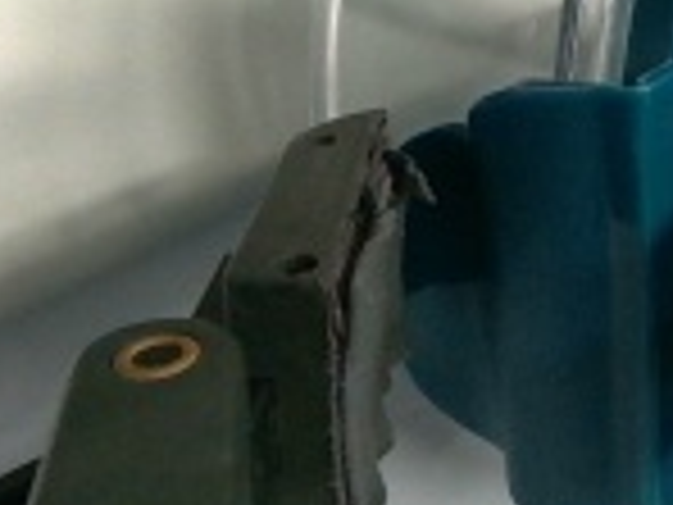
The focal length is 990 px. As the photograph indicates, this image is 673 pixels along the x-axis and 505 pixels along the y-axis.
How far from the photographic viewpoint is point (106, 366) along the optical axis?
0.238ft

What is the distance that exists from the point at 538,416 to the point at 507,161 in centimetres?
2.6

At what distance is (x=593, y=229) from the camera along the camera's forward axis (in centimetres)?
8.9

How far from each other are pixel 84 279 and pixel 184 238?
20 millimetres

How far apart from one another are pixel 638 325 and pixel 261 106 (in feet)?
0.397

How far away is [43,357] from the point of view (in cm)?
17.1

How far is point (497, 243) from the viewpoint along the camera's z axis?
0.096m

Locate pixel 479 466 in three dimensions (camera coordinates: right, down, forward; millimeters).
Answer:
(29, 42, 198)

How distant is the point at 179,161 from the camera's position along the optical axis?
0.184 m

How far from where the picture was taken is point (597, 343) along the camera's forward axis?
92mm

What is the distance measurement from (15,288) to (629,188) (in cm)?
11.4

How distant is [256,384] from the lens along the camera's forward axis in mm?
78

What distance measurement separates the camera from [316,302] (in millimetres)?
75

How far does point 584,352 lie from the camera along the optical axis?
0.093 metres

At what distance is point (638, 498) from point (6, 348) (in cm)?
11.0

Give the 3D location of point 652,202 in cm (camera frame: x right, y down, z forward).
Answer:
(2.9, -0.5, 8.8)

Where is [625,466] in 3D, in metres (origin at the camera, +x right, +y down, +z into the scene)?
(0.028, 0.021, 0.095)
